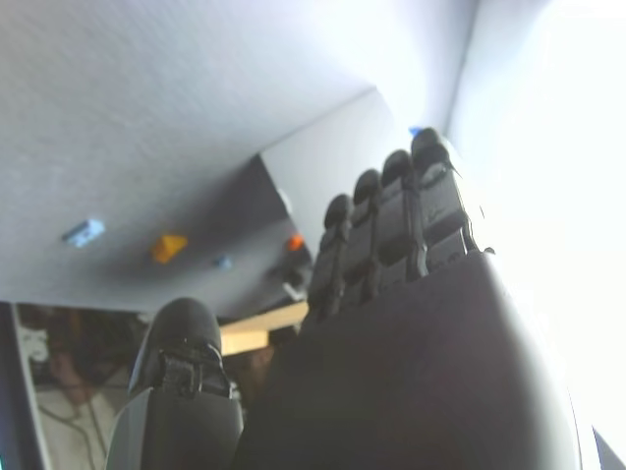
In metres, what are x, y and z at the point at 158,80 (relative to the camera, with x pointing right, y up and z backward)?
(-0.108, 0.109, -0.241)

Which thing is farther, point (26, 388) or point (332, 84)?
point (26, 388)

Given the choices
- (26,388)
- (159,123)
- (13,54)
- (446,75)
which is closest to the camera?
(13,54)

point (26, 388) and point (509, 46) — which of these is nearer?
point (509, 46)

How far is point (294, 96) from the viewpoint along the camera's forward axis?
30.7 centimetres

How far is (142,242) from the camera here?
0.406m

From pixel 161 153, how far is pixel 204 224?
0.473ft

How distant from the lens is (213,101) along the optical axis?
27.5 centimetres

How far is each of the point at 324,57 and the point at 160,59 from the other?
130 millimetres

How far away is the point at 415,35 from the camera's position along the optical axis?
309 mm

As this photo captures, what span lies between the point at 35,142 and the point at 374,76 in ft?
0.951

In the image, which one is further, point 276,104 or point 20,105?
point 276,104

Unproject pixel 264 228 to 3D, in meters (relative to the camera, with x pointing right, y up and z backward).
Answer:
(-0.075, 0.010, -0.511)

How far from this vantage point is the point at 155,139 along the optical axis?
28.3cm

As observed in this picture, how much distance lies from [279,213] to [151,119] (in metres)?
0.244

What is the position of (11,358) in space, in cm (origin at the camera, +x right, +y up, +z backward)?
(-52.2, -21.4, -57.1)

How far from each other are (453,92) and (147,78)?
1.161 feet

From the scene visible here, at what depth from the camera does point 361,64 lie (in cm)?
30.9

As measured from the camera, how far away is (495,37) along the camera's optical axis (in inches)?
12.28

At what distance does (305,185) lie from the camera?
12.79 inches

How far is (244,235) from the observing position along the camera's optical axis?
1.657ft

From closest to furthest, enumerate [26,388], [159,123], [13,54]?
[13,54] < [159,123] < [26,388]

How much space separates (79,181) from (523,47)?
409 millimetres
